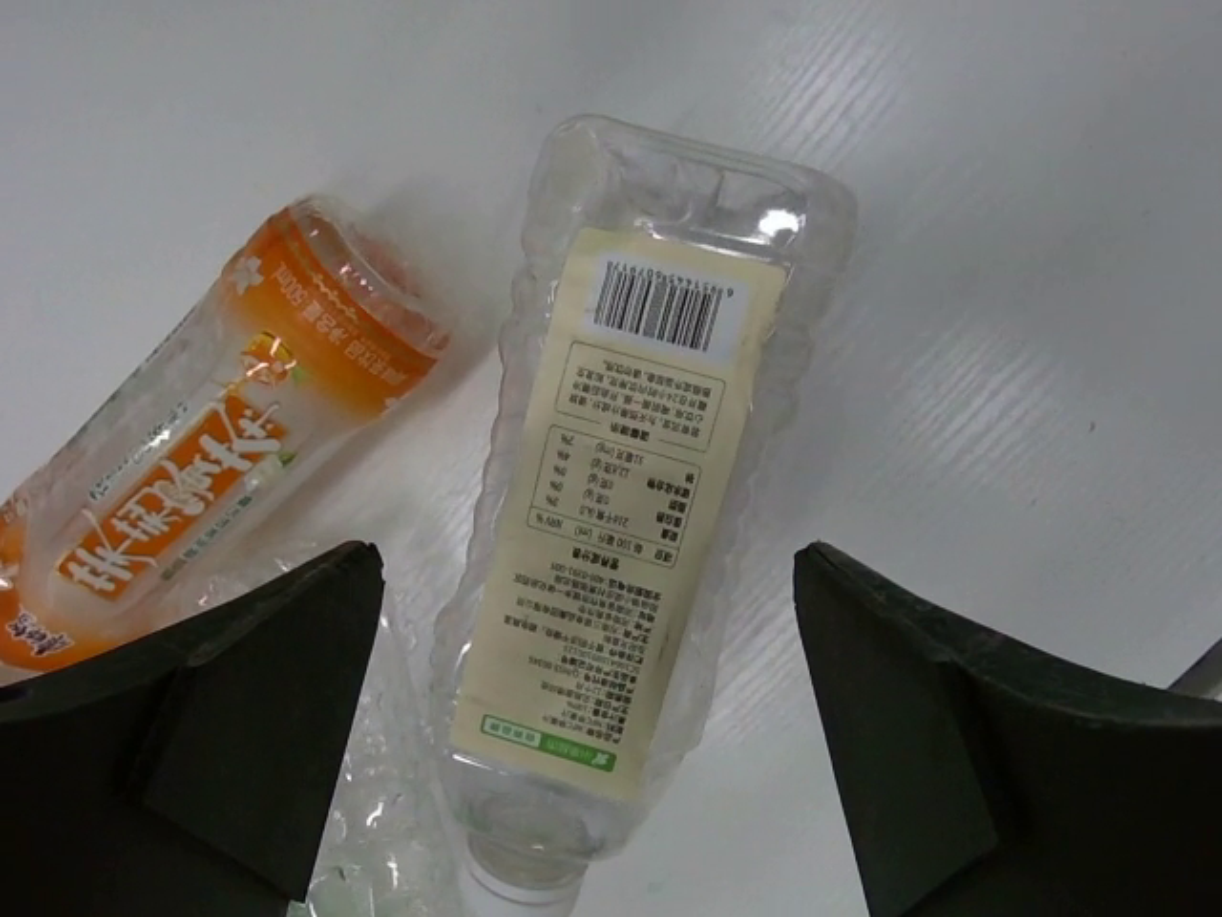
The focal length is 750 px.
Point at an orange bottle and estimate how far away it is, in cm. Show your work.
Location: (210, 459)
Edges: (121, 387), (257, 524)
Apparent size = sqrt((257 - 121)^2 + (524 - 387)^2) = 193 px
Actual size: about 5.6 cm
Distance from the camera = focal length * actual size / apparent size = 750 * 5.6 / 193 = 21.8 cm
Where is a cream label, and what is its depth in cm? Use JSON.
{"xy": [632, 535], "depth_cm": 17.6}
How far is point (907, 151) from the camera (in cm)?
23.3
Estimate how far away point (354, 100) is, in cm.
25.3
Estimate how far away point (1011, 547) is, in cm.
24.2
